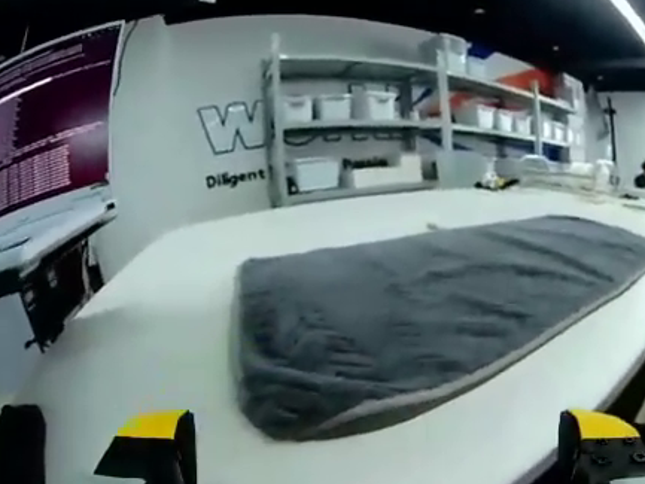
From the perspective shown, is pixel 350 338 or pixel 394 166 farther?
pixel 394 166

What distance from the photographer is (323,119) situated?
2.374 metres

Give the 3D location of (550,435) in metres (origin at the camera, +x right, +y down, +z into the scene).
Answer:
(0.108, 0.093, 0.101)

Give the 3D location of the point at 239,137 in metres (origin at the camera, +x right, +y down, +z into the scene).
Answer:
(-0.764, -0.934, 2.666)

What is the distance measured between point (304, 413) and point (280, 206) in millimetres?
2377

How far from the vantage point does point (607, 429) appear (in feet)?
0.184

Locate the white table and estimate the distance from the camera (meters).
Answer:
(173, 323), 0.290 meters

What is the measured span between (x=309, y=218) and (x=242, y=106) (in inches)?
87.26

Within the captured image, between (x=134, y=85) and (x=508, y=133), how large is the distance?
3.695 meters

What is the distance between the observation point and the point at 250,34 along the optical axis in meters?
2.481

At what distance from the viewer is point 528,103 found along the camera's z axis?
3277mm

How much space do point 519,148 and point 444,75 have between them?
1.949 m

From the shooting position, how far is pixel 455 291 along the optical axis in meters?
0.275

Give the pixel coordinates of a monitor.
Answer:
[26,145]

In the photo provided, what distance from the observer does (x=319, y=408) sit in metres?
0.144

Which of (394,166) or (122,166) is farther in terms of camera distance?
(394,166)

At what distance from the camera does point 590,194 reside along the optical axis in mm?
909

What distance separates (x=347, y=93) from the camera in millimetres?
2912

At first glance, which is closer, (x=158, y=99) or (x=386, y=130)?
(x=158, y=99)

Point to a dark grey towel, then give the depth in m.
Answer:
(420,306), 0.255 m
